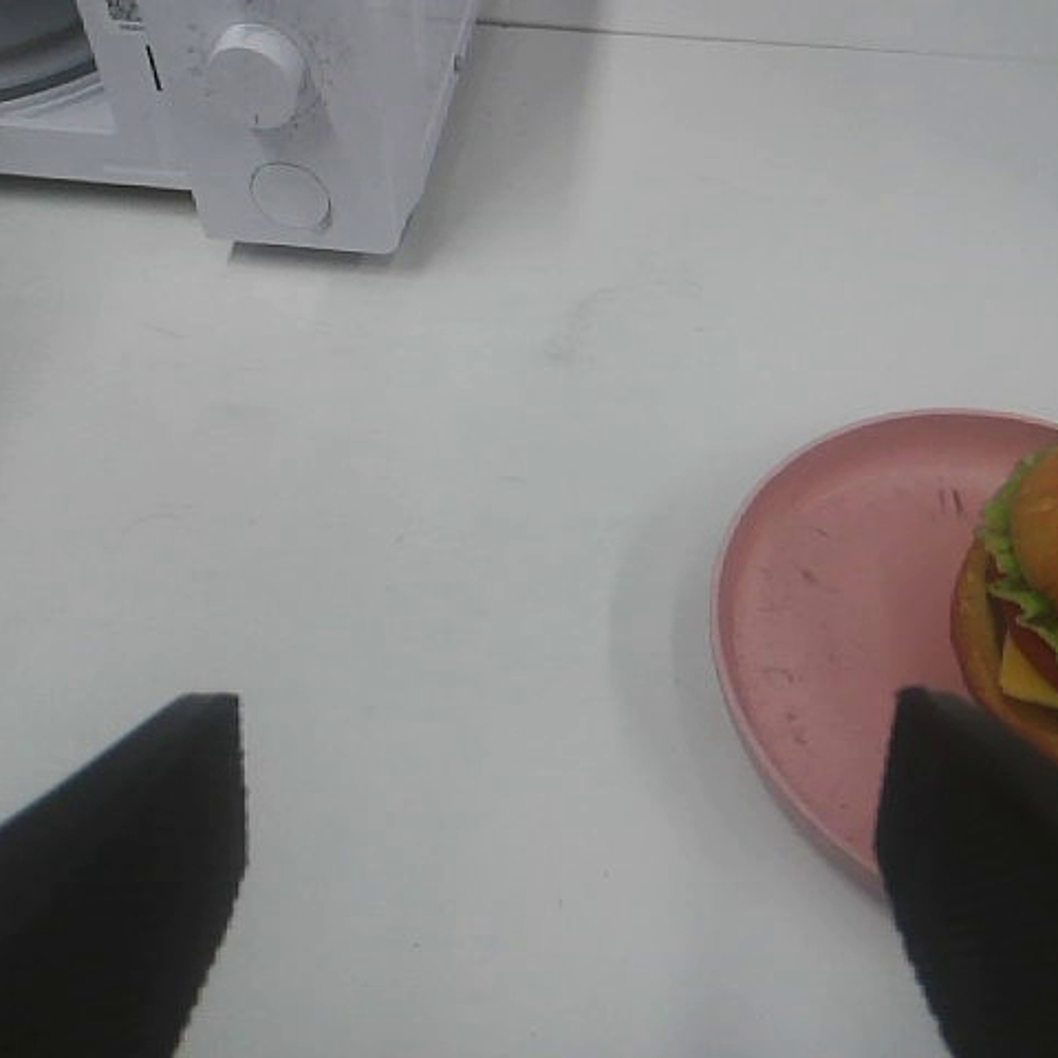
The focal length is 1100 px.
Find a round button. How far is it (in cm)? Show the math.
Location: (289, 197)
Endpoints: (252, 196), (327, 196)
Size in pixels = 327 - 252 = 75 px
True size ≈ 3.5 cm
Distance from the camera = focal length × true size / size in pixels = 1100 × 3.5 / 75 = 51.3 cm
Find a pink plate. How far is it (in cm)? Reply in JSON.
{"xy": [838, 563], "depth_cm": 42.0}
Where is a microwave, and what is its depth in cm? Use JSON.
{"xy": [289, 111], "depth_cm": 45.3}
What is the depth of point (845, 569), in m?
0.419
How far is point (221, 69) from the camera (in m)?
0.439
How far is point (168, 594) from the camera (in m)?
0.420
